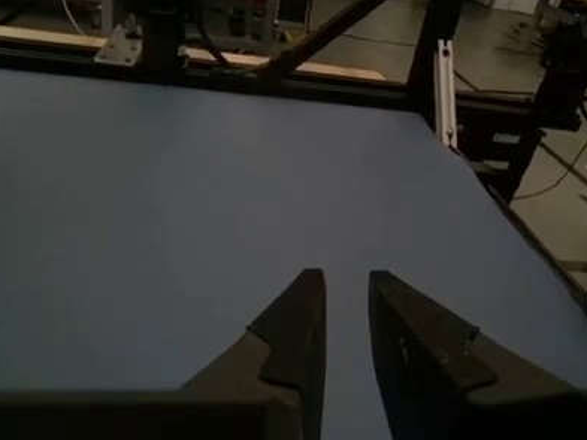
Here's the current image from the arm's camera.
**Find the distance between the spot at pixel column 456, row 245 and the camera. Measure in cm. Leave out the unit.**
41.9

**Where along the depth axis is the spot at pixel column 263, row 111, counting from the camera (cm)? Leave out the unit.**
59.8

**camera to the spot at pixel column 447, row 243 distance pls
Measure in cm. Leave out the unit.**
41.9

**What's the distance from my viewpoint to the spot at pixel column 97, row 79 (cm)? Leave out the unit.**
59.9

**Is the spot at pixel column 335, row 255 further back in the scene than the spot at pixel column 511, row 69? (Y/N)**
N.

**At what distance from the camera does the spot at pixel column 66, row 212 appear (cm)? Leave out the unit.**
37.4

**How distant is the spot at pixel column 511, row 69 from the spot at pixel column 263, row 111 (cm)? Leave out the unit.**
361.2

